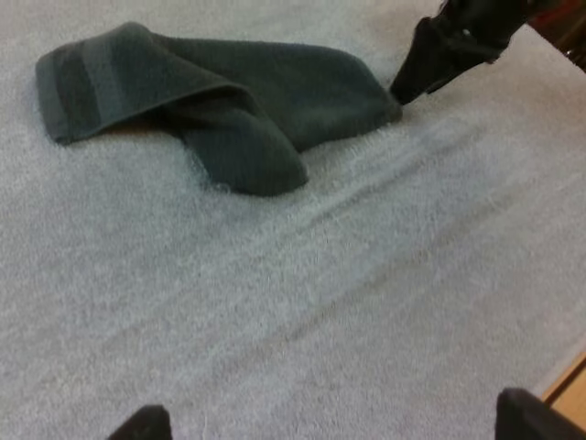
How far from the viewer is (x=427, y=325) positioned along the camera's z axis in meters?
0.420

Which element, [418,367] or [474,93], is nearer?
[418,367]

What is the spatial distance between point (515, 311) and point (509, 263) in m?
0.042

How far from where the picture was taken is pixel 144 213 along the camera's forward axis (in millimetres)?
412

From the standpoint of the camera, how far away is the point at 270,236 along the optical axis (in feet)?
1.401

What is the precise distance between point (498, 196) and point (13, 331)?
39.6cm

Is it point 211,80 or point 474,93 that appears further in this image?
point 474,93

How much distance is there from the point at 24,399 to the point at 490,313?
0.331 meters

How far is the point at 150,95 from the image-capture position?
1.426ft

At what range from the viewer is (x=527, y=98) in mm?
573

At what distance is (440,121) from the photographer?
1.737 ft

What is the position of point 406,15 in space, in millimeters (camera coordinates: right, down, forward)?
(107, -227, 594)

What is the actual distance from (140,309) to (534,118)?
0.419 m

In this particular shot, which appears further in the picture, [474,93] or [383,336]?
[474,93]

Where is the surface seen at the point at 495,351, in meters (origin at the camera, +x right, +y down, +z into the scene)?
(0.144, 0.092, 0.423)

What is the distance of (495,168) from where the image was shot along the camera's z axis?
20.28 inches

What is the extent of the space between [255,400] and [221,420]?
0.025 m

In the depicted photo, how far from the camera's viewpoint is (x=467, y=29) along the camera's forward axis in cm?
43.6

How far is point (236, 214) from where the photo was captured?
0.429 meters

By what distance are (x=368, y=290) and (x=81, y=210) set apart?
21.8cm

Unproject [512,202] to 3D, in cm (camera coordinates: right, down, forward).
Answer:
(18.5, -2.5, 50.0)
